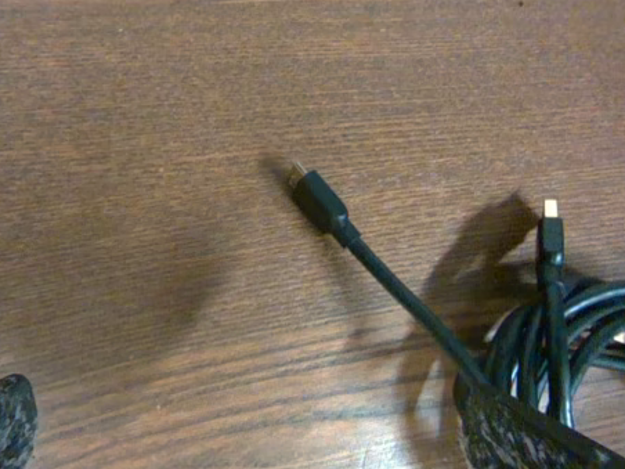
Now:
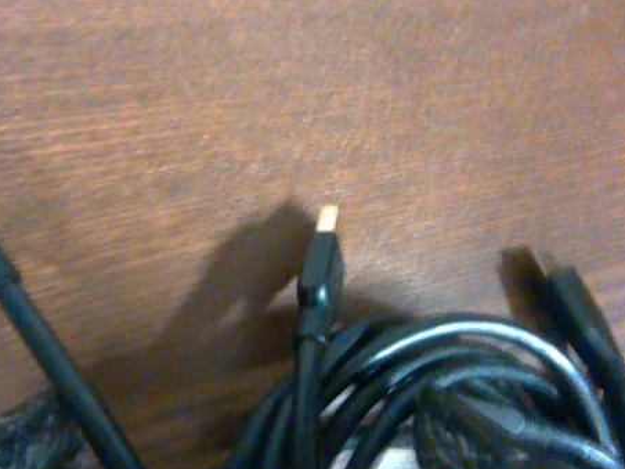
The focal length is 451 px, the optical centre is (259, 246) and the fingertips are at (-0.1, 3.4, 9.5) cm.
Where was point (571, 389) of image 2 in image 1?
out of view
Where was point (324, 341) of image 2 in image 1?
[562, 285]
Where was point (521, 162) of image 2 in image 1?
out of view
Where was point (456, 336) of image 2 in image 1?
out of view
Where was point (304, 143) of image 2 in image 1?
[533, 149]
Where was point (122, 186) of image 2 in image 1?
[417, 169]
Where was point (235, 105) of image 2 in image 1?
[488, 118]
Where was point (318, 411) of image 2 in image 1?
[563, 325]
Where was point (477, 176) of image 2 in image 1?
out of view
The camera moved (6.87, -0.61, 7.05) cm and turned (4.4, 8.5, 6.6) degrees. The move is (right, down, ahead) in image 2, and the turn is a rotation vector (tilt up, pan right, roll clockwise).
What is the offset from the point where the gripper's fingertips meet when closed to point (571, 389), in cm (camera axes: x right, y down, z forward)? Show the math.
In image 1: out of view, so can't triangulate
Depth ≈ 11.5 cm
Right of the camera ≈ 8.1 cm
Down from the camera ≈ 3.7 cm
From the fingertips = (right, down, depth) − fingertips = (8.1, 3.7, 11.5) − (-0.1, 3.4, 9.5) = (8.2, 0.3, 2.0) cm
Is that point where the fingertips would close? no
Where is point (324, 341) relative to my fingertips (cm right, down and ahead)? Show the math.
In image 1: (562, 285)
Lens distortion: small
Corrected for the turn = (562, 285) rotated by (-4.4, -8.5, -6.6) degrees = (479, 287)
Parallax in x = 479 − 324 = 155 px
Pixels from centre = 479 − 259 = 220 px
Depth = (focal length × move right − pixels from centre × move ahead) ÷ parallax = (451 × 6.87 − 220 × 7.05) ÷ 155 = (3098.37 − 1551) ÷ 155 = 1547.37 ÷ 155 = 10.0 cm
Right of the camera = (x − centre x) × depth ÷ focal length = (324 − 259) × 10.0 ÷ 451 = 1.4 cm
Down from the camera = (y − centre y) × depth ÷ focal length = (341 − 246) × 10.0 ÷ 451 = 2.1 cm
From the fingertips = (right, down, depth) − fingertips = (1.4, 2.1, 10.0) − (-0.1, 3.4, 9.5) = (1.5, -1.3, 0.5) cm
Is that point where the fingertips would close? maybe
